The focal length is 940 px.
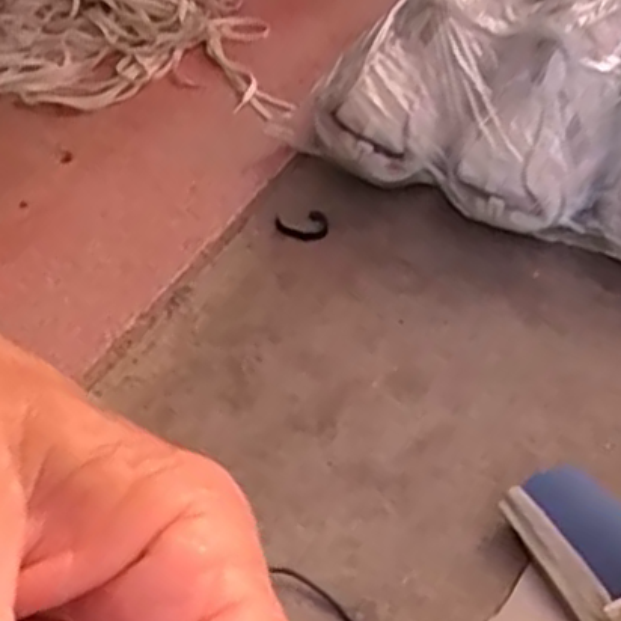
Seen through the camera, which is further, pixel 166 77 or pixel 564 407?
pixel 166 77

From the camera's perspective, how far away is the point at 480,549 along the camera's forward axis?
2.493 feet

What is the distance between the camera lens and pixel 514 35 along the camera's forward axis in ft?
3.385

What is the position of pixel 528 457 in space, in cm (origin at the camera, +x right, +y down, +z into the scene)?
(18.7, 12.6, 79.2)

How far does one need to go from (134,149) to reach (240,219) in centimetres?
17.1

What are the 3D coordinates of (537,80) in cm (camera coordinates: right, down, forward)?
(24.1, -24.3, 100.5)

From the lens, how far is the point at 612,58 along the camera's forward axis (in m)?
0.953

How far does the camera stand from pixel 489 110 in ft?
3.184

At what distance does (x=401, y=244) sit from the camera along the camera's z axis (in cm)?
98.7

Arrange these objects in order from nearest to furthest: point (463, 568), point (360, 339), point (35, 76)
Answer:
1. point (463, 568)
2. point (360, 339)
3. point (35, 76)

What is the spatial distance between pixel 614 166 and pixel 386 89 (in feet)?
0.870

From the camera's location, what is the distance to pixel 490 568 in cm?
74.6

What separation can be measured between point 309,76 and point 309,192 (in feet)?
0.605

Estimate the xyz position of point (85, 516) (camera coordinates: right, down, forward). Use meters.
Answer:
(-0.032, 0.030, 0.137)

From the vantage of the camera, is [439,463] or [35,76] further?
[35,76]

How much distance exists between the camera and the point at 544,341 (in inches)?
35.28

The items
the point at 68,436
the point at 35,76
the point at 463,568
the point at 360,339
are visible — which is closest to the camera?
the point at 68,436

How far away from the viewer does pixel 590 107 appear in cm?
101.4

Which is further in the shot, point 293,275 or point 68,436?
point 293,275

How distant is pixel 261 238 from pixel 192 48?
1.274ft

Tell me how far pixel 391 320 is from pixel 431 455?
143mm

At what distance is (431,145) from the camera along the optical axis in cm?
98.7

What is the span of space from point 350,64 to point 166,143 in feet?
0.766
